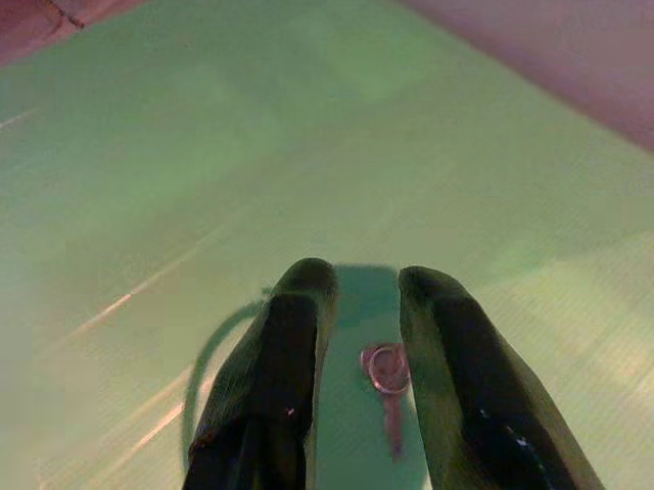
Camera distance of the spot at (438, 287)? A rough figure will do. -> ~84 millimeters
How far off is the spot at (286, 308) from whoever took this picture? A rough figure will do. -> ~75 millimeters
Which is nearest the camera out of the spot at (419, 280) and the spot at (217, 394)? -> The spot at (217, 394)
How much is the distance from the spot at (217, 394) to the spot at (438, 287)? A rough figure will do. -> ~47 millimeters
